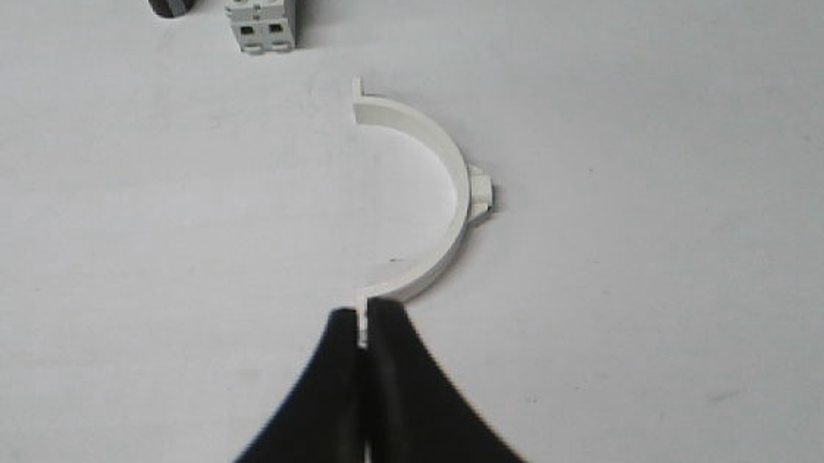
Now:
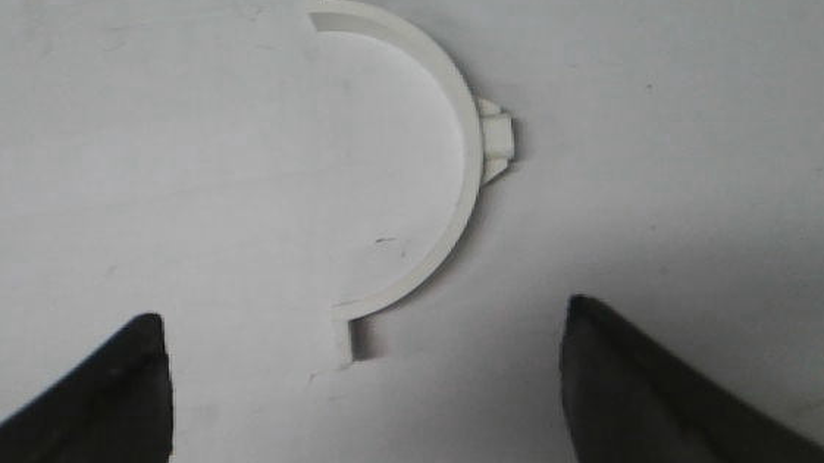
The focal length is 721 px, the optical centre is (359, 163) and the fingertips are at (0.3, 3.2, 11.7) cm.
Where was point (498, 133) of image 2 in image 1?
[481, 185]
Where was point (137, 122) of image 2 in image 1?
[222, 174]
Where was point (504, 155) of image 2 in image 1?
[485, 199]
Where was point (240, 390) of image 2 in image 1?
[277, 357]
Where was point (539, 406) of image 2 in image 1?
[508, 381]
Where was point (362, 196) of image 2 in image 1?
[380, 228]
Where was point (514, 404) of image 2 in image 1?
[490, 381]
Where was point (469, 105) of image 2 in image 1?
[462, 169]
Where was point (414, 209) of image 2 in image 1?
[418, 239]
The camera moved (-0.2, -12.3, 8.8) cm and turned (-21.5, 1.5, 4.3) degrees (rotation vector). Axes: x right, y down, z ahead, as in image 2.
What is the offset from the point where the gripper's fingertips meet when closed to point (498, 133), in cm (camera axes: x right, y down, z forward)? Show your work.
Same point in image 1: (481, 185)
Lens distortion: small
With the camera's turn undone = (481, 185) rotated by (21.5, -1.5, -4.3) degrees = (459, -105)
Disparity in y = -105 − 133 = -238 px
Pixels from centre = -105 − 163 = -268 px
Depth = (focal length × move down − pixels from centre × move ahead) ÷ disparity = (721 × (-12.3) − (-268) × 8.8) ÷ (-238) = (-8868.3 − (-2358.4)) ÷ (-238) = -6509.9 ÷ (-238) = 27.4 cm
Right of the camera = (x − centre x) × depth ÷ focal length = (498 − 359) × 27.4 ÷ 721 = 5.3 cm
Down from the camera = (y − centre y) × depth ÷ focal length = (133 − 163) × 27.4 ÷ 721 = -1.1 cm
Offset = (right, down, depth) − fingertips = (5.3, -1.1, 27.4) − (0.3, 3.2, 11.7) = (5.0, -4.3, 15.7) cm
Between the fingers? no
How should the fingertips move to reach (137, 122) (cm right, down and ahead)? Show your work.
Same point in image 1: (222, 174)
Lens distortion: small
With the camera's turn undone = (222, 174) rotated by (21.5, -1.5, -4.3) degrees = (183, -97)
Disparity in y = -97 − 122 = -219 px
Pixels from centre = -97 − 163 = -260 px
Depth = (focal length × move down − pixels from centre × move ahead) ÷ disparity = (721 × (-12.3) − (-260) × 8.8) ÷ (-219) = (-8868.3 − (-2288)) ÷ (-219) = -6580.3 ÷ (-219) = 30.0 cm
Right of the camera = (x − centre x) × depth ÷ focal length = (137 − 359) × 30.0 ÷ 721 = -9.2 cm
Down from the camera = (y − centre y) × depth ÷ focal length = (122 − 163) × 30.0 ÷ 721 = -1.7 cm
Offset = (right, down, depth) − fingertips = (-9.2, -1.7, 30.0) − (0.3, 3.2, 11.7) = (-9.5, -4.9, 18.3) cm
Between the fingers? no
